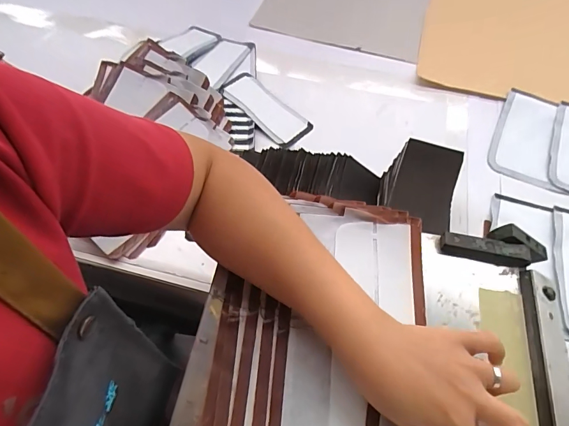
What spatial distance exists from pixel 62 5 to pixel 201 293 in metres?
0.941

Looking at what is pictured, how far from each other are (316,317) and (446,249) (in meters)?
0.163

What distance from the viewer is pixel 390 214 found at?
372mm

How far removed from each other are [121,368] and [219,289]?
0.107 meters

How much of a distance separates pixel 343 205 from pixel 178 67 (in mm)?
407

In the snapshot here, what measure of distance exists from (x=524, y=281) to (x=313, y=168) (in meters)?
0.285

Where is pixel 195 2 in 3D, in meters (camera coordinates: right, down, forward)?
(-0.198, -0.469, 0.845)

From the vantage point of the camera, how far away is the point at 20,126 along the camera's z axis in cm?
18.8

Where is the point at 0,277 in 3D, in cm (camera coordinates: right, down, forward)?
(-14.1, 3.2, 18.8)

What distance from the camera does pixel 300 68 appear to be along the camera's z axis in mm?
824

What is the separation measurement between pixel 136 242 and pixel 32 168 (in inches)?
12.71

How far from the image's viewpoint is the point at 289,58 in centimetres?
82.0

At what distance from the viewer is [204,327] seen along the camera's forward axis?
332 mm

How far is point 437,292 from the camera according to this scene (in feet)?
1.147

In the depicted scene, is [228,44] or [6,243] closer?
[6,243]

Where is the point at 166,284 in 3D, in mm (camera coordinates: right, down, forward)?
(-150, 91, 484)

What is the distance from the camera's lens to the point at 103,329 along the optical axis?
24.0 cm

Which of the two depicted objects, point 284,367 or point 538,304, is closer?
point 284,367

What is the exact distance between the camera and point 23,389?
19.4cm

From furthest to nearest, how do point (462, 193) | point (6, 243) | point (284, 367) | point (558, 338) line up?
1. point (462, 193)
2. point (558, 338)
3. point (284, 367)
4. point (6, 243)

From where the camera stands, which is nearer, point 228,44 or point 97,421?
point 97,421

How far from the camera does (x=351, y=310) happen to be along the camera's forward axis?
0.277 m

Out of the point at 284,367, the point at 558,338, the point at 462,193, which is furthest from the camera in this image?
the point at 462,193
